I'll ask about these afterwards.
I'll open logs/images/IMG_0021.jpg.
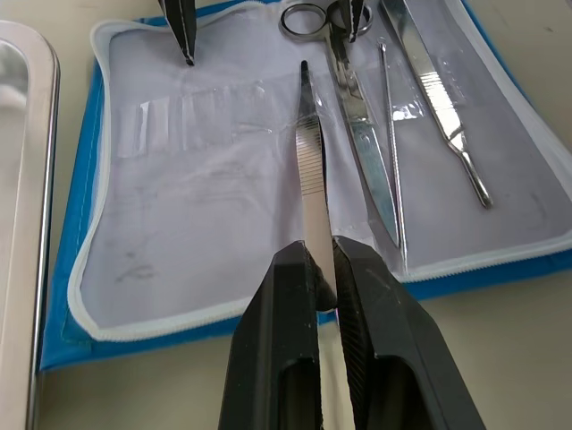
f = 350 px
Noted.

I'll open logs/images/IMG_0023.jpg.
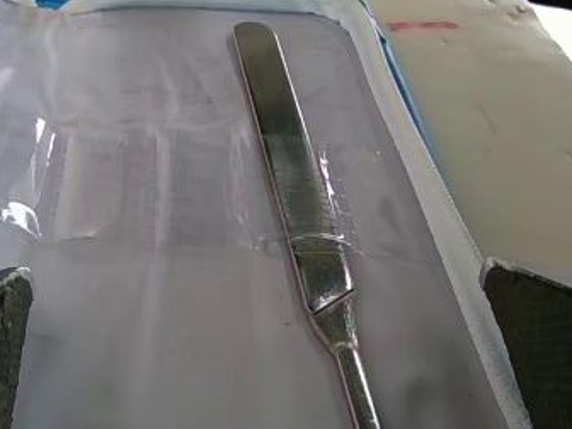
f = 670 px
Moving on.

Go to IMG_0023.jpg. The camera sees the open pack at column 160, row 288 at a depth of 104 mm.
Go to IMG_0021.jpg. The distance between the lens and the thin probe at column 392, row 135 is 140 mm.
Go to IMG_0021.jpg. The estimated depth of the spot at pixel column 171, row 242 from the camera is 122 mm.
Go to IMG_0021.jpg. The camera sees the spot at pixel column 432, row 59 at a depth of 155 mm.
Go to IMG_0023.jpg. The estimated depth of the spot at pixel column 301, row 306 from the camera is 106 mm.
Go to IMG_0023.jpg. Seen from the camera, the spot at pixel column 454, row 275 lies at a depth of 114 mm.
